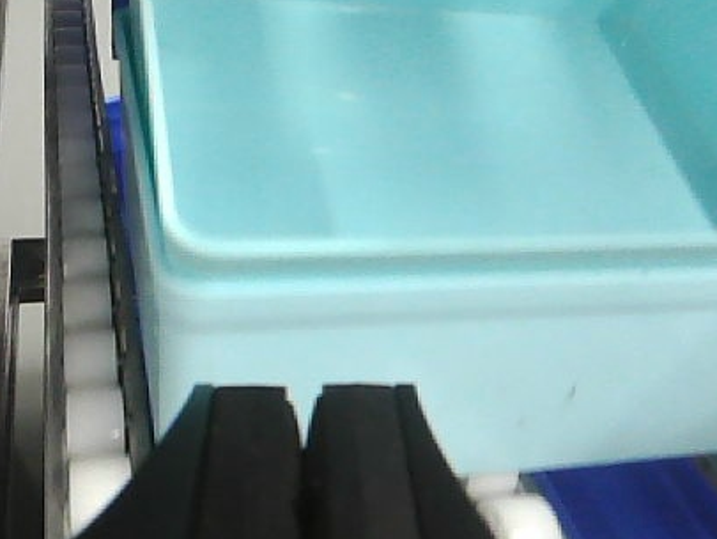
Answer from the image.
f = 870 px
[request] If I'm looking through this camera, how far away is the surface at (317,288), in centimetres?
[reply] Roughly 25.4 cm.
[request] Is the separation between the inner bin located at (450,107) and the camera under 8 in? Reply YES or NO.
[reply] NO
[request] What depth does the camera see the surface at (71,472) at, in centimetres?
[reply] Maybe 31.8 cm.
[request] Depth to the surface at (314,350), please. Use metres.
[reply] The depth is 0.275 m.
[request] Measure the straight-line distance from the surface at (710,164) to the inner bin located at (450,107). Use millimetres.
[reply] It's about 134 mm.
